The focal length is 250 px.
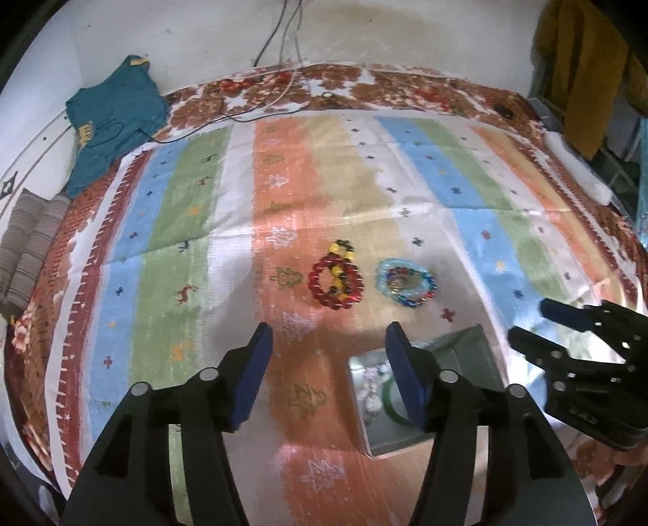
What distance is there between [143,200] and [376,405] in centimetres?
53.6

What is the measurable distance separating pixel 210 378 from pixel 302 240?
0.28 m

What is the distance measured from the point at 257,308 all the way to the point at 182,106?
793 millimetres

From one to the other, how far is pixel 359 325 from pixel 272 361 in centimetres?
10.6

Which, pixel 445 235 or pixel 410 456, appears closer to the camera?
pixel 410 456

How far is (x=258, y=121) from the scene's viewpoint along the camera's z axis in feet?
1.78

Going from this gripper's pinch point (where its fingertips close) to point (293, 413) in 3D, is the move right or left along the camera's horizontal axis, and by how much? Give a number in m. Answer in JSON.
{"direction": "left", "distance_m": 0.033}

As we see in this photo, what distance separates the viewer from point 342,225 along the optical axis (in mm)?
359

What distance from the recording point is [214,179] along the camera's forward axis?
414 millimetres

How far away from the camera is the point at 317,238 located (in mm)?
347

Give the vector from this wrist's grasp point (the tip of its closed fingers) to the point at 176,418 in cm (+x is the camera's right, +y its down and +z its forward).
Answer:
(-5.0, 1.6, -7.1)

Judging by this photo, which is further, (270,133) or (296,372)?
(270,133)

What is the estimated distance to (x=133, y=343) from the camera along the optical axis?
24.0cm

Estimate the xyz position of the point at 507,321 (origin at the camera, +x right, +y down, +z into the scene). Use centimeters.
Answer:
(24.6, 7.5, 27.3)

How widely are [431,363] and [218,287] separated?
0.906 ft

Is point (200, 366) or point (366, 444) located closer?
point (366, 444)

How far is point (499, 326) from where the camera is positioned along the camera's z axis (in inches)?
10.54

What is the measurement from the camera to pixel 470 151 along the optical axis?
528 millimetres

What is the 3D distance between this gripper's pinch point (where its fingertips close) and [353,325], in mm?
156

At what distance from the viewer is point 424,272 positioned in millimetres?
318

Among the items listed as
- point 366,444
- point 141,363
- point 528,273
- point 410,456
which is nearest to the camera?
point 366,444

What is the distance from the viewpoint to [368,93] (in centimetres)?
66.5

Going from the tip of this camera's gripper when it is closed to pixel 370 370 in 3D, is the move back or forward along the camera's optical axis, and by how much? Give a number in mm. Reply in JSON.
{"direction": "forward", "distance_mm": 113}

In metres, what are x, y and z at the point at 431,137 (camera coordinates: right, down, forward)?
(0.267, -0.336, 0.543)

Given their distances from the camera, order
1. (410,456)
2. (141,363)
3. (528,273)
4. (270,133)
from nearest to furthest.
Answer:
(410,456), (141,363), (528,273), (270,133)

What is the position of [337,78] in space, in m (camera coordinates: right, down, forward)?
(0.032, -0.655, 0.684)

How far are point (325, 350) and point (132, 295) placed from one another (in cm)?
28.7
